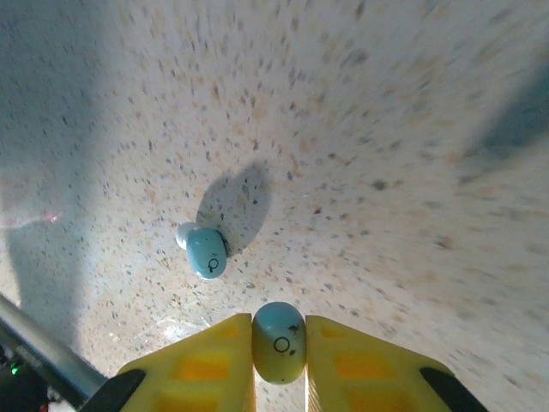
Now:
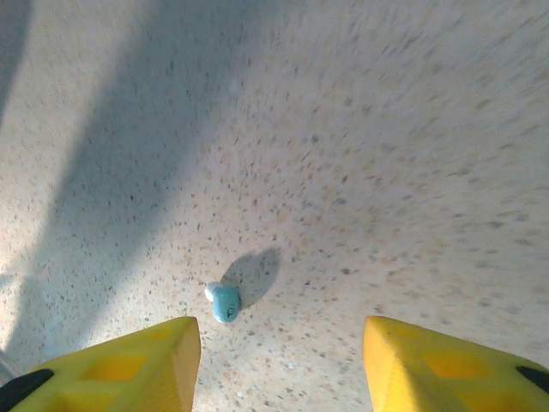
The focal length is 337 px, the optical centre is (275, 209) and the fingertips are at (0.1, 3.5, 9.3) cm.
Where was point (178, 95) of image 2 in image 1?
out of view
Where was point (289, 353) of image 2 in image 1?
[306, 309]
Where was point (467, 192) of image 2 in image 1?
out of view
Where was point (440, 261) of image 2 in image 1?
out of view
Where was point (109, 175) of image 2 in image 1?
[30, 93]
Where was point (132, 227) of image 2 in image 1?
[77, 160]
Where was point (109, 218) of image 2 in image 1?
[51, 153]
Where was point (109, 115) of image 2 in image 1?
out of view
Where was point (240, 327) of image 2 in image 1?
[235, 278]
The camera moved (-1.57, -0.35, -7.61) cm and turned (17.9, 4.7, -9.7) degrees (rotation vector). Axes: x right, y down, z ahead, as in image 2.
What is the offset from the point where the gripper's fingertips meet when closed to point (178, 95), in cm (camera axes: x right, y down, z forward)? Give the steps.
Same point in image 1: out of view, so can't triangulate
Depth ≈ 24.5 cm
Right of the camera = (x - centre x) × depth / focal length = (178 - 275) × 24.5 / 337 = -7.1 cm
Down from the camera = (y - centre y) × depth / focal length = (95 - 209) × 24.5 / 337 = -8.3 cm
From the fingertips = (right, down, depth) - fingertips = (-7.1, -8.3, 24.5) - (0.1, 3.5, 9.3) = (-7.2, -11.8, 15.2) cm
If I closed now, would that point be between the fingertips? no
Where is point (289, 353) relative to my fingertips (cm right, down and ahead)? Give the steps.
Same point in image 1: (306, 309)
Lens distortion: small
Without the rotation = (306, 309) rotated by (-17.9, -4.7, 9.7) degrees = (251, 441)
Parallax in y = 441 - 353 = 88 px
Pixels from centre = 441 - 209 = 232 px
Depth = (focal length × move down - pixels from centre × move ahead) / parallax = (337 × (-0.35) - 232 × (-7.61)) / 88 = (-117.95 - (-1765.52)) / 88 = 1647.57 / 88 = 18.7 cm
Right of the camera = (x - centre x) × depth / focal length = (289 - 275) × 18.7 / 337 = 0.8 cm
Down from the camera = (y - centre y) × depth / focal length = (353 - 209) × 18.7 / 337 = 8.0 cm
From the fingertips = (right, down, depth) - fingertips = (0.8, 8.0, 18.7) - (0.1, 3.5, 9.3) = (0.7, 4.5, 9.4) cm
If I closed now, would that point be between the fingertips? no
